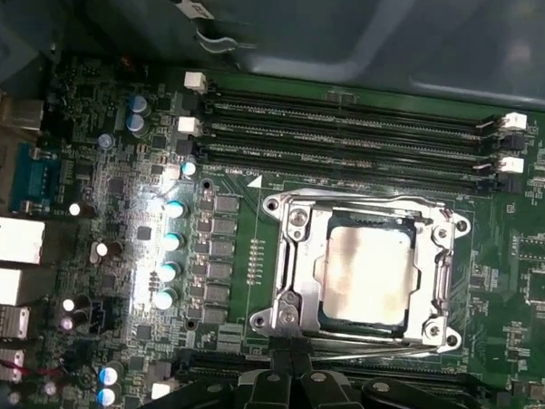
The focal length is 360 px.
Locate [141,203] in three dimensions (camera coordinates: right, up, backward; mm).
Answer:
(-64, 0, -172)

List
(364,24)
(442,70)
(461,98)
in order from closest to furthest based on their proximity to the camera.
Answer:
(364,24), (442,70), (461,98)

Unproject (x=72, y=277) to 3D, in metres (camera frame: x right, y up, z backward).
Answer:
(-0.095, -0.035, -0.168)

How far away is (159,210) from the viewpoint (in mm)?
173

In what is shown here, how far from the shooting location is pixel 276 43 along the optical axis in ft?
0.53

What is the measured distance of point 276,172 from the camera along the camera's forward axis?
0.18 meters

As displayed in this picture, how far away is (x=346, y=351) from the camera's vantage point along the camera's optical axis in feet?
0.56

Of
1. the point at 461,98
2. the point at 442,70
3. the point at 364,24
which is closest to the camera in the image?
the point at 364,24

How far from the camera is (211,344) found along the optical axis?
170mm

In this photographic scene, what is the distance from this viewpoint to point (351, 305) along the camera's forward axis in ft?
0.55

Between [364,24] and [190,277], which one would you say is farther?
[190,277]

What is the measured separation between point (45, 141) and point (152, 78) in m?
0.06

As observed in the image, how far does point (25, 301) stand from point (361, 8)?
0.571ft

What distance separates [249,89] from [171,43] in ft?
0.14

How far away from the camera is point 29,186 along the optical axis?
0.16 meters

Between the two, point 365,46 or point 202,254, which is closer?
point 365,46

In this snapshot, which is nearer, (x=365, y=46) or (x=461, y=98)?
(x=365, y=46)

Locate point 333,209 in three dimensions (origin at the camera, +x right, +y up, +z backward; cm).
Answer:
(2.9, -0.2, -17.3)

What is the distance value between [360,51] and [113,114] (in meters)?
0.12

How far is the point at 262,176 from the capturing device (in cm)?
17.7

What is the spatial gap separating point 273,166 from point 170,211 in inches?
2.12

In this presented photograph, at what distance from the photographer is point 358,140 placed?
18.0 cm

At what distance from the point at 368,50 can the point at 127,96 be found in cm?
11.5
